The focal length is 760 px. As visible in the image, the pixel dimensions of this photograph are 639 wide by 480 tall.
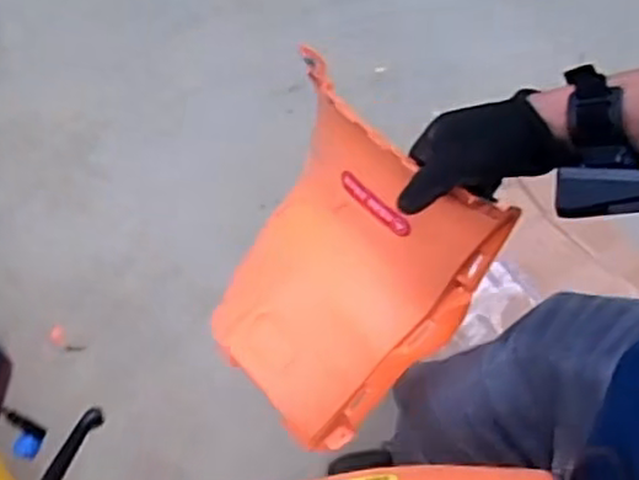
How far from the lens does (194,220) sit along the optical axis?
165.3cm

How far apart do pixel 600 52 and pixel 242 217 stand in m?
1.048

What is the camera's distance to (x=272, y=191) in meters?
1.693

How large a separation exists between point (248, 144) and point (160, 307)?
438mm

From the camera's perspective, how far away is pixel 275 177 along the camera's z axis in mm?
1717

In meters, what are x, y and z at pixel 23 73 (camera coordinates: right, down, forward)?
(-0.695, -0.391, 1.790)

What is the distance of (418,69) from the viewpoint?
1872mm

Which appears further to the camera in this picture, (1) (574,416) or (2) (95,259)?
(2) (95,259)

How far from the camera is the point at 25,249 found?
5.248 feet

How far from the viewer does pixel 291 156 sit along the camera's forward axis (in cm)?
174.0

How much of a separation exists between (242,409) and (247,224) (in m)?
0.395

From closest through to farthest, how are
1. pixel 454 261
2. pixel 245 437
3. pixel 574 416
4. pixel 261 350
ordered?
pixel 574 416 → pixel 454 261 → pixel 261 350 → pixel 245 437

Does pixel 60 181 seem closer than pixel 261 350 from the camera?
No

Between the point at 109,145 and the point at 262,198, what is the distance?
38.2 centimetres

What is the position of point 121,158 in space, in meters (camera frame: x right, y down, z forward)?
(-0.450, -0.185, 1.728)

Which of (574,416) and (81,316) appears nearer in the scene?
(574,416)

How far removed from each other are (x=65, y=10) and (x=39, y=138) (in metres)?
0.374

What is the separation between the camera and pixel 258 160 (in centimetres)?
173.4

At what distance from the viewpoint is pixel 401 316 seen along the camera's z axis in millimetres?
718

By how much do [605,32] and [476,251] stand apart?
153.2 centimetres

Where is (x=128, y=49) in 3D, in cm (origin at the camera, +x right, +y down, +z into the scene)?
(-46.3, -46.0, 184.6)

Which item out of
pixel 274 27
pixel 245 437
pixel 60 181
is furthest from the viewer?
pixel 274 27

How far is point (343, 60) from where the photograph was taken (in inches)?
71.65
